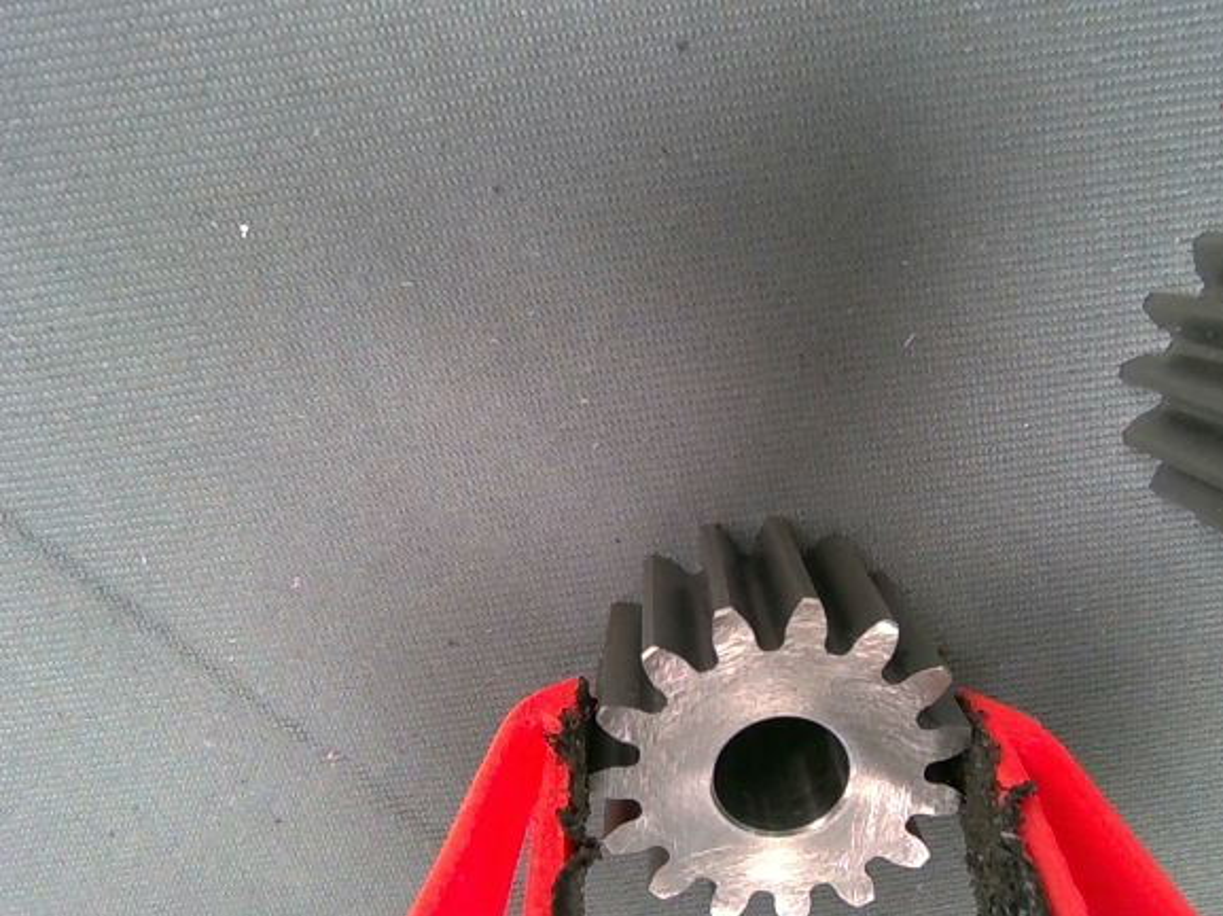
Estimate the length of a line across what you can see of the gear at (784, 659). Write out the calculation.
Actual size ≈ 4.2 cm
Endpoints: (775, 906), (789, 526)
Apparent size = √((789 − 775)² + (906 − 526)²) = 380 px
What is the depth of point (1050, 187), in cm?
9.4
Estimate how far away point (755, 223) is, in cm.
9.3
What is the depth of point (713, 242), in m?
0.093
